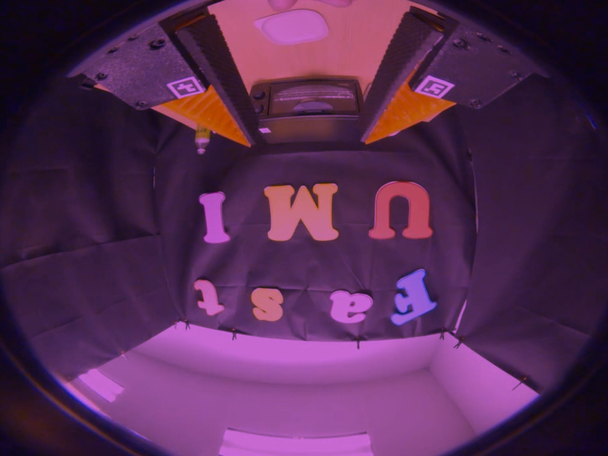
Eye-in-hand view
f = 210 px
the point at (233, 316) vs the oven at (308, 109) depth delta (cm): 70
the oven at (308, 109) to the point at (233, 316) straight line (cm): 134
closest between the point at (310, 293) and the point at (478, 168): point at (478, 168)
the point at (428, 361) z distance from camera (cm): 120
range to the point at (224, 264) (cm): 111
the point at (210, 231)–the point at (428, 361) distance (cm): 204
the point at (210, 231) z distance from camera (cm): 106
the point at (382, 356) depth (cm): 121
